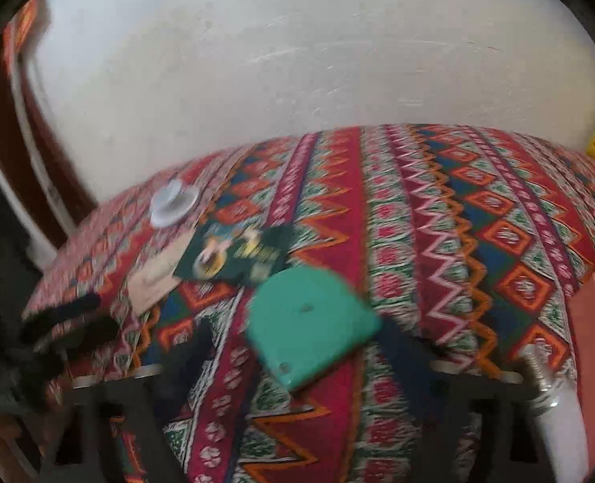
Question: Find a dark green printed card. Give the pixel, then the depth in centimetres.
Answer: 234,255, 17.4 cm

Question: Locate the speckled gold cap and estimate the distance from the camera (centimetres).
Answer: not in this picture

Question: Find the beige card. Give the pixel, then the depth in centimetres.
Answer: 157,275, 18.3 cm

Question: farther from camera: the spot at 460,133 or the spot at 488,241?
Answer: spot at 460,133

